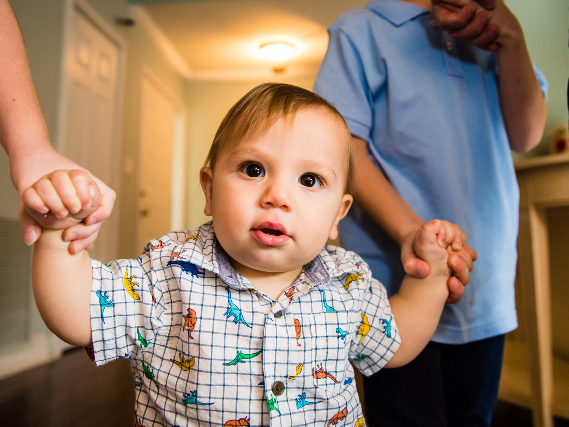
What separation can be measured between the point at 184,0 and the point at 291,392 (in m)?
4.18

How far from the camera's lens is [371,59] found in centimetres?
90

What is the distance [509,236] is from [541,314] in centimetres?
62

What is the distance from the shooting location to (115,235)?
3.65 m

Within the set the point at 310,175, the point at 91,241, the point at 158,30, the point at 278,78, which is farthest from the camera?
the point at 278,78

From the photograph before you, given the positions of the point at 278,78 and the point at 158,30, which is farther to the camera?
the point at 278,78

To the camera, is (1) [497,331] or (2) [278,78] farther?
(2) [278,78]

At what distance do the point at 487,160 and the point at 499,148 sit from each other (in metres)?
0.07

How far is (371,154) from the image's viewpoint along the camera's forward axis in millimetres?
906

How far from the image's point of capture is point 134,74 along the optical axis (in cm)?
414

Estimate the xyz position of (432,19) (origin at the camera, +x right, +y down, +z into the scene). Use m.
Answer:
(0.33, -0.43, 0.96)

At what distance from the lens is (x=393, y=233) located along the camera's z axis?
0.80 meters

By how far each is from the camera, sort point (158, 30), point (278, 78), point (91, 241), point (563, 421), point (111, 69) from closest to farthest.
point (91, 241)
point (563, 421)
point (111, 69)
point (158, 30)
point (278, 78)

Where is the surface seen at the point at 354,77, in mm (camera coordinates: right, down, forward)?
(141, -274, 886)

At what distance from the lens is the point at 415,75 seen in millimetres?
906

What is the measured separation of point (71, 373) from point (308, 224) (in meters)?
2.18

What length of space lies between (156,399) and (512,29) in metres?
0.94

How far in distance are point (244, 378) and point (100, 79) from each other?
135 inches

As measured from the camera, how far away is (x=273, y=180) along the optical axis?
64 centimetres

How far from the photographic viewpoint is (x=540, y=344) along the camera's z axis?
4.47 ft

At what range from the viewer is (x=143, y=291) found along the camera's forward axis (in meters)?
0.63

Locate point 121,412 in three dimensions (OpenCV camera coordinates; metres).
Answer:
(-0.62, 0.76, 1.69)

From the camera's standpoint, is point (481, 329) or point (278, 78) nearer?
point (481, 329)
